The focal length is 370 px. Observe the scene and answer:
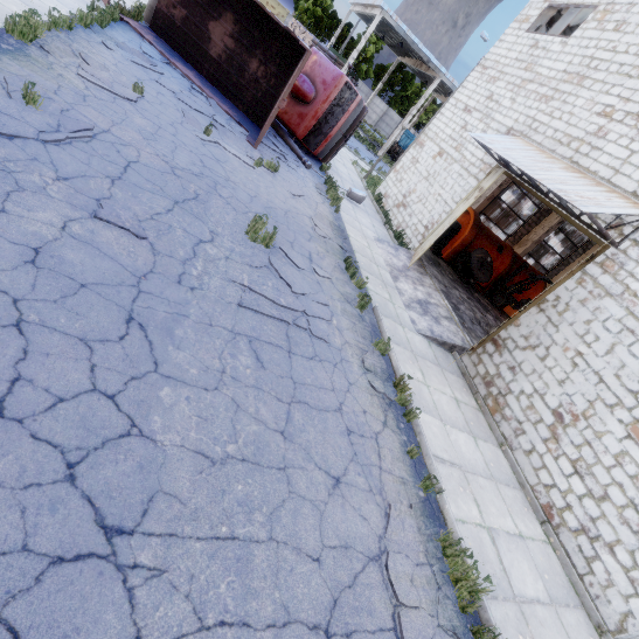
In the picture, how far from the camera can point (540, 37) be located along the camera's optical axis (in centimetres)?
1424

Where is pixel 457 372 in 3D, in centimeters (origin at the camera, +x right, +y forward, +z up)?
(367, 998, -142)

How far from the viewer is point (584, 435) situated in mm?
7621

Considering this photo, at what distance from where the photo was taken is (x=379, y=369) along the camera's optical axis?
23.9ft

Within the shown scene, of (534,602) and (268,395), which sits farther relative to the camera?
(534,602)

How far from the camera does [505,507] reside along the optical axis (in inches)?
265

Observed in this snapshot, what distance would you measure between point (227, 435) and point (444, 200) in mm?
13595

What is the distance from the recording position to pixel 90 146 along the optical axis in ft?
21.1

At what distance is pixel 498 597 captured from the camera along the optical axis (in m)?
5.00

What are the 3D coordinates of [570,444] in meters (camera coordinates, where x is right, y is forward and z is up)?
(5.22, 7.75, -2.62)

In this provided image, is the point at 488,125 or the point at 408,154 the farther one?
the point at 408,154

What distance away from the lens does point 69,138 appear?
6.17 metres

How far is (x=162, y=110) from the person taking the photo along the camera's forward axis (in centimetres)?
966

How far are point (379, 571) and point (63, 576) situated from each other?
311cm

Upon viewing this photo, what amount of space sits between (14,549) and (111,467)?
2.67ft

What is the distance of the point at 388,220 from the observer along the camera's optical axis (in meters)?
16.6

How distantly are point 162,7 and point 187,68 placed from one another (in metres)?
2.41

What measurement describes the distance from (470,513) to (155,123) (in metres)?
10.3

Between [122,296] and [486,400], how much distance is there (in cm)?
884

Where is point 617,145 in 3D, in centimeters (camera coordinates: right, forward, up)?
(758, 985, 441)

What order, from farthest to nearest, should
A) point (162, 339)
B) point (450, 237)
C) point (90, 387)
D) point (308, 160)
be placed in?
point (450, 237) > point (308, 160) > point (162, 339) > point (90, 387)

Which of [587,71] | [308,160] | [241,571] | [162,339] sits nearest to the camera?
[241,571]

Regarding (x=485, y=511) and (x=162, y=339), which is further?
(x=485, y=511)
